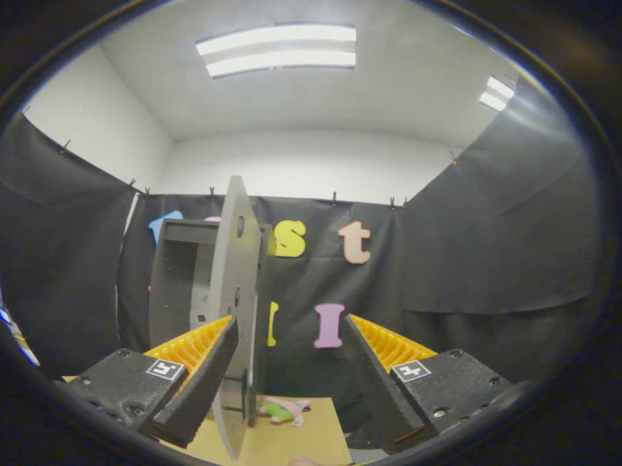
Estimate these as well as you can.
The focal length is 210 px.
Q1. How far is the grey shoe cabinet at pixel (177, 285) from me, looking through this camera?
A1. 681 mm, roughly.

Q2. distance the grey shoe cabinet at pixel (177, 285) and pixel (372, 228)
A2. They're about 1029 mm apart.

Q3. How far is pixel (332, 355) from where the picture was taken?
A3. Approximately 909 mm.

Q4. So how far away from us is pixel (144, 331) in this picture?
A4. About 801 mm from the camera.

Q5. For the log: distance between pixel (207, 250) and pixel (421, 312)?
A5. Approximately 1071 mm.

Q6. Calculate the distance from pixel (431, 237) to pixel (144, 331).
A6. Close to 1704 mm.

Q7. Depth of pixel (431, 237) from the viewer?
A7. Roughly 889 mm from the viewpoint.

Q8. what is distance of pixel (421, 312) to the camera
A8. It's about 845 mm away.

